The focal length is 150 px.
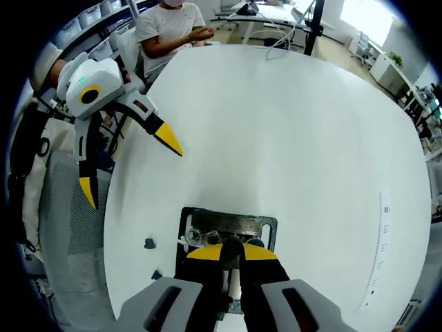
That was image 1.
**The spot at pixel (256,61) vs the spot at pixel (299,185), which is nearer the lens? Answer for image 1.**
the spot at pixel (299,185)

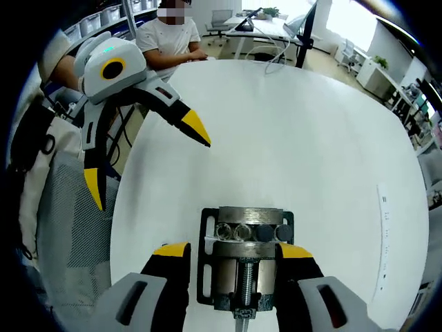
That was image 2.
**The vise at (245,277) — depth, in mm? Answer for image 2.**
145 millimeters

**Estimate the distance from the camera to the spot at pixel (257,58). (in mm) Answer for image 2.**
1342 millimeters

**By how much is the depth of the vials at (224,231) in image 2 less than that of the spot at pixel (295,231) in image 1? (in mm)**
32 millimeters

